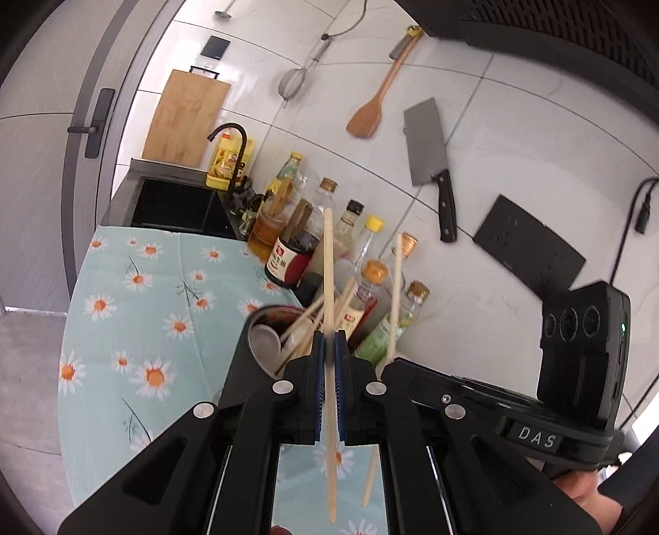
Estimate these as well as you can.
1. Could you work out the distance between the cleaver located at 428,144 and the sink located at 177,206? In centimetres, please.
90.9 cm
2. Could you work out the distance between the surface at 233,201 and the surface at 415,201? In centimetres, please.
67.8 cm
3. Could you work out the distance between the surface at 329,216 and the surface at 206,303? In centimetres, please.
36.7 cm
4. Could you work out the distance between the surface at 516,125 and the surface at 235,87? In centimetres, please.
94.8 cm
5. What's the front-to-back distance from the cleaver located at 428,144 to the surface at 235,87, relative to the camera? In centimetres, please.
33.7 cm
